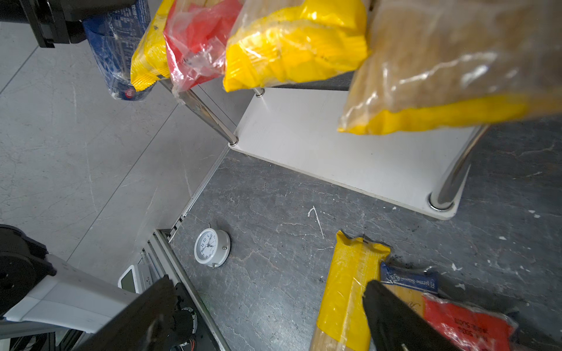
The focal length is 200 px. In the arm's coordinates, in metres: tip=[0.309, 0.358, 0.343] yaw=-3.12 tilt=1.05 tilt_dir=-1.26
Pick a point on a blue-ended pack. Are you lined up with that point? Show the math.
Blue-ended pack: at (116, 29)
Spot straight below the gripper: (347, 290)
Error right in the image ≈ -0.141 m
Error up in the image ≈ 0.225 m
Image right, in the arm's axes = (cos(yaw), sin(yaw)) = (cos(-3.12), sin(-3.12)) = (-1.000, -0.022)
Image up, in the arm's axes = (-sin(yaw), cos(yaw)) = (0.022, -1.000)
Move = error right × image right + error up × image up = -0.141 × (-1.000, -0.022) + 0.225 × (0.022, -1.000) = (0.146, -0.222) m
New position = tip + move = (0.309, 0.358) + (0.146, -0.222) = (0.455, 0.136) m
Distance to move = √(0.146² + (-0.222)²) = 0.266 m
Lined up (within 0.02 m)? 0.266 ≥ 0.02, so no
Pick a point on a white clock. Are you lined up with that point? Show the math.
White clock: at (213, 240)
Spot straight below the gripper: (347, 290)
Error right in the image ≈ -0.299 m
Error up in the image ≈ 0.107 m
Image right, in the arm's axes = (cos(yaw), sin(yaw)) = (cos(-3.12), sin(-3.12)) = (-1.000, -0.022)
Image up, in the arm's axes = (-sin(yaw), cos(yaw)) = (0.022, -1.000)
Move = error right × image right + error up × image up = -0.299 × (-1.000, -0.022) + 0.107 × (0.022, -1.000) = (0.301, -0.100) m
New position = tip + move = (0.309, 0.358) + (0.301, -0.100) = (0.610, 0.258) m
Distance to move = √(0.301² + (-0.100)²) = 0.317 m
Lined up (within 0.02 m)? 0.317 ≥ 0.02, so no
